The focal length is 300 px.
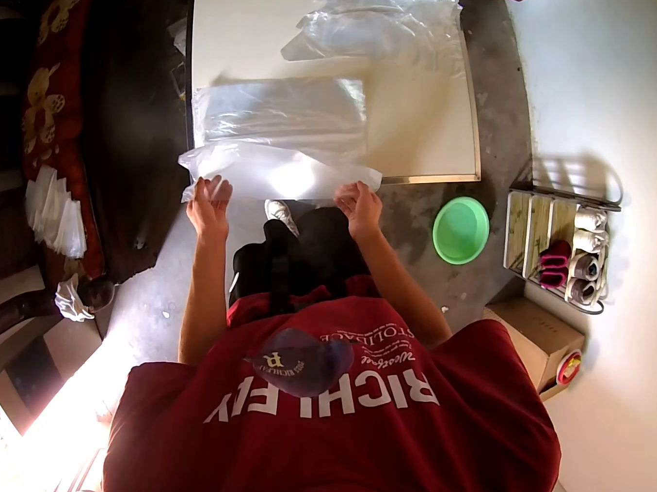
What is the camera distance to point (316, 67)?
65.3 centimetres

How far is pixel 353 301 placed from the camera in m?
0.416

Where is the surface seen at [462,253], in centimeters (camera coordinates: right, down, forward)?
(65.2, 3.7, 134.6)

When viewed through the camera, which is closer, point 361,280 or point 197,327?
point 197,327

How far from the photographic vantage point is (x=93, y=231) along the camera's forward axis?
862 mm

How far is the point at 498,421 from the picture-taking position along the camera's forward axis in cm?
19.9

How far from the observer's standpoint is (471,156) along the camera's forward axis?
0.759 meters

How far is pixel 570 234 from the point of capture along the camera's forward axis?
1.108m

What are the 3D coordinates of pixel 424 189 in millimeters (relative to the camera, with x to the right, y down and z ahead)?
(457, -264, 1339)

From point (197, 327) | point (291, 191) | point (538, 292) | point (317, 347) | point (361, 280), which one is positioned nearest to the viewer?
point (317, 347)

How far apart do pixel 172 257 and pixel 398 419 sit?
135.7 cm

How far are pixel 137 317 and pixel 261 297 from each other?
3.984 feet

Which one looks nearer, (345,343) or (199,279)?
(345,343)

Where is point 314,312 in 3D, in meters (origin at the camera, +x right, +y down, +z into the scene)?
(-0.019, 0.091, 0.400)

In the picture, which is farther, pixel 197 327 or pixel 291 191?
pixel 291 191

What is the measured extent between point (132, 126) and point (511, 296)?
2163mm

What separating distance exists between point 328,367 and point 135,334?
1463 millimetres

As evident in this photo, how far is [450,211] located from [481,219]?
0.171m

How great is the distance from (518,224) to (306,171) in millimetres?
1346

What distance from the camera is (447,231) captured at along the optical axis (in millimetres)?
1337

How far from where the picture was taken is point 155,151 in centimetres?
118.6

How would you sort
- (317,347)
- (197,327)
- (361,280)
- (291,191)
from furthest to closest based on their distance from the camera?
(291,191)
(361,280)
(197,327)
(317,347)

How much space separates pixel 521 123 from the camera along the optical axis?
4.219 feet
